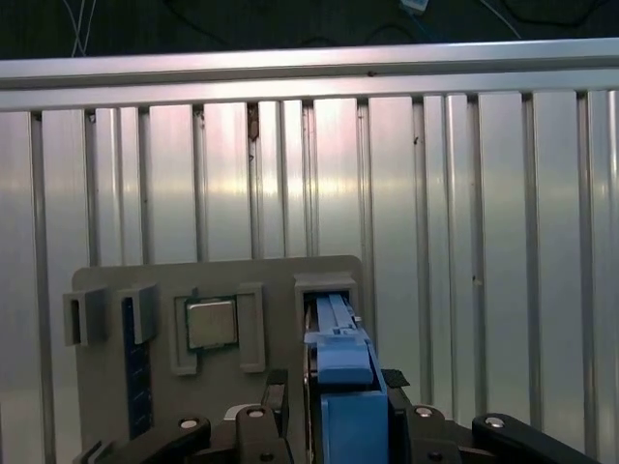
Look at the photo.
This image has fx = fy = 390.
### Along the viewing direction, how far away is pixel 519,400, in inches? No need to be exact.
The estimated depth of pixel 519,400 from the camera is 11 inches.

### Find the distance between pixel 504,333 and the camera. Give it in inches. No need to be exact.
From where the picture was taken, pixel 504,333 is about 11 inches away.

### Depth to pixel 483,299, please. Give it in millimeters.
Along the camera's viewing axis, pixel 483,299 is 280 millimeters out.

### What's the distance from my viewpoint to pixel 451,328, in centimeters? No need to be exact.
The range from the camera to pixel 451,328 is 28 centimeters.

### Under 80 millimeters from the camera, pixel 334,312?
No.

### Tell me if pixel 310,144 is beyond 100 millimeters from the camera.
Yes.

